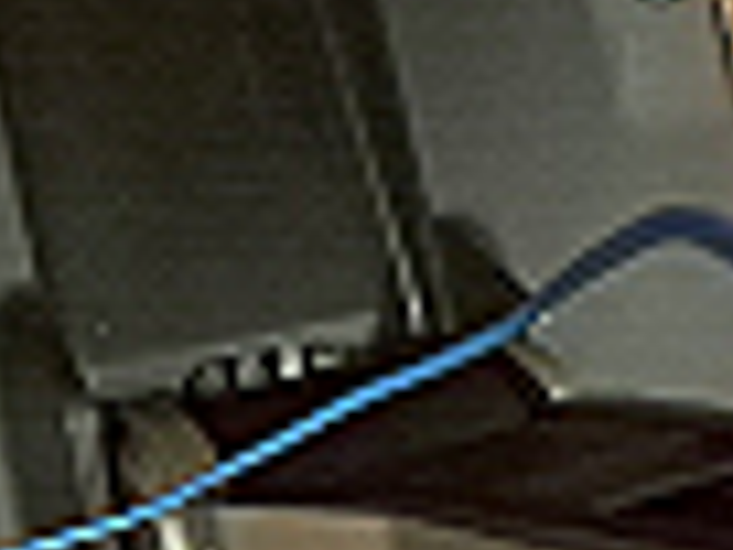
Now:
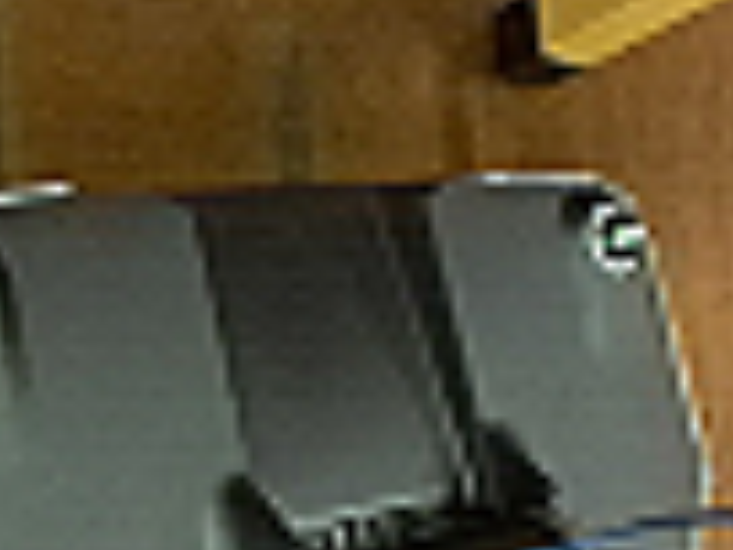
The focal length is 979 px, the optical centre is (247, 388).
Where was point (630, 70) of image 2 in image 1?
out of view
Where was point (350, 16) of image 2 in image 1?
out of view
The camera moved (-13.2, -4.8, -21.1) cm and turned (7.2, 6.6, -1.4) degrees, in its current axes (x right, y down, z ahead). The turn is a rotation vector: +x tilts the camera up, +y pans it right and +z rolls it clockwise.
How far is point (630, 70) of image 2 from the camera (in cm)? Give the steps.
In image 1: out of view, so can't triangulate
Depth: about 125.6 cm
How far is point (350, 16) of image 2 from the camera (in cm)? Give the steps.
In image 1: out of view, so can't triangulate
Depth: about 104.6 cm
